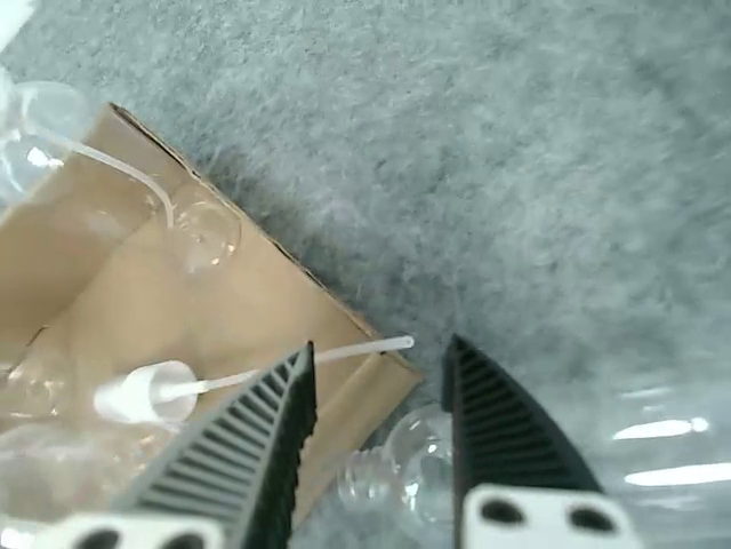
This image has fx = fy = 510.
I'd like the distance from the camera to the spot at pixel (170,315).
0.216 m
Find the real distance, not the image one, between the spot at pixel (618,238) and the spot at pixel (639,33).
0.076 m
Is the spot at pixel (400,391) nearer the camera than the shallow brown cardboard box located at (268,293) is? (yes/no)
yes
